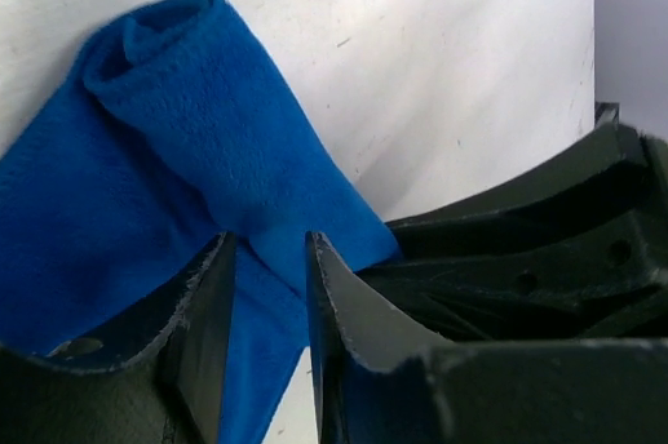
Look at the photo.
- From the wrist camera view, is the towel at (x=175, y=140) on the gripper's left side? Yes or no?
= Yes
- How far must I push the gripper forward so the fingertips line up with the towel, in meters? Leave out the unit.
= 0.024
